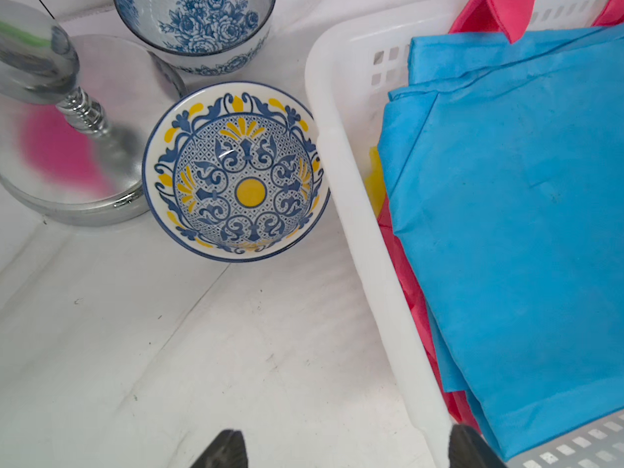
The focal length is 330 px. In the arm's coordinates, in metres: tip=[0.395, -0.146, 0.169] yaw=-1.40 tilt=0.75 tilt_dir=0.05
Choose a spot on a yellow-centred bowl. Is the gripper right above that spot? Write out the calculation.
Yellow-centred bowl: at (238, 174)
Spot straight below the gripper: (310, 384)
Offset right in the image ≈ -0.060 m
Offset up in the image ≈ 0.148 m
Image right, in the arm's axes = (cos(yaw), sin(yaw)) = (cos(-1.40), sin(-1.40)) = (0.170, -0.985)
Image up, in the arm's axes = (-sin(yaw), cos(yaw)) = (0.985, 0.170)
Move = offset right × image right + offset up × image up = -0.060 × (0.170, -0.985) + 0.148 × (0.985, 0.170) = (0.136, 0.084) m
New position = tip + move = (0.395, -0.146) + (0.136, 0.084) = (0.531, -0.062) m
Distance to move = √(0.136² + 0.084²) = 0.160 m
Lined up (within 0.02 m)? 0.160 ≥ 0.02, so no
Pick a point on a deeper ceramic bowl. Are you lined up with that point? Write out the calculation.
Deeper ceramic bowl: at (196, 8)
Spot straight below the gripper: (310, 384)
Offset right in the image ≈ -0.104 m
Offset up in the image ≈ 0.288 m
Image right, in the arm's axes = (cos(yaw), sin(yaw)) = (cos(-1.40), sin(-1.40)) = (0.170, -0.985)
Image up, in the arm's axes = (-sin(yaw), cos(yaw)) = (0.985, 0.170)
Move = offset right × image right + offset up × image up = -0.104 × (0.170, -0.985) + 0.288 × (0.985, 0.170) = (0.266, 0.151) m
New position = tip + move = (0.395, -0.146) + (0.266, 0.151) = (0.661, 0.005) m
Distance to move = √(0.266² + 0.151²) = 0.306 m
Lined up (within 0.02 m)? 0.306 ≥ 0.02, so no
